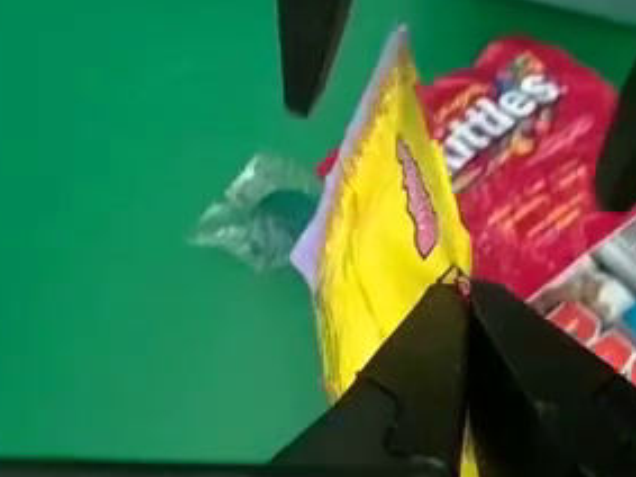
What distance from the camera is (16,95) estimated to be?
0.234 meters

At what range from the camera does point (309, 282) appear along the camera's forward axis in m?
0.197

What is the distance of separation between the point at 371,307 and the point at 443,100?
0.104m

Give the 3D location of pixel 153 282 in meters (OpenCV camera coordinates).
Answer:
(-0.045, 0.012, 0.207)

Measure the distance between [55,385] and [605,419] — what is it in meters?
0.167

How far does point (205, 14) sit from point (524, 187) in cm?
12.0

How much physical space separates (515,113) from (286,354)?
0.311 ft

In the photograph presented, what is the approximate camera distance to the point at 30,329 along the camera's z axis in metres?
0.205

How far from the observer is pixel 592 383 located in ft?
0.233

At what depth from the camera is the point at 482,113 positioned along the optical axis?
0.209 m

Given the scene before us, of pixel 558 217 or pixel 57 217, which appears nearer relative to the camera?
pixel 558 217

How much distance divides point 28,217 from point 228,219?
0.059 m

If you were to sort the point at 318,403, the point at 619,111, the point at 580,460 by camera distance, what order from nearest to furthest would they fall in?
the point at 580,460 < the point at 619,111 < the point at 318,403

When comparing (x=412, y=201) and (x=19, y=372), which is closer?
(x=412, y=201)

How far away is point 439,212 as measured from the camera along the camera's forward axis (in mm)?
107

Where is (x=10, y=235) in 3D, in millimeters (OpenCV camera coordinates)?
(-89, -1, 217)

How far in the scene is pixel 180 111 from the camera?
0.744 ft

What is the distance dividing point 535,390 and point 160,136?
0.175 metres

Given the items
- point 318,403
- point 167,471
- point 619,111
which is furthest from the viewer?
point 318,403

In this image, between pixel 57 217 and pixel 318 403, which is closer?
pixel 318 403

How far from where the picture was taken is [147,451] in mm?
191

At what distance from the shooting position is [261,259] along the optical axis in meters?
0.205

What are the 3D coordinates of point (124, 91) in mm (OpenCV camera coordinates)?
(-60, -47, 231)
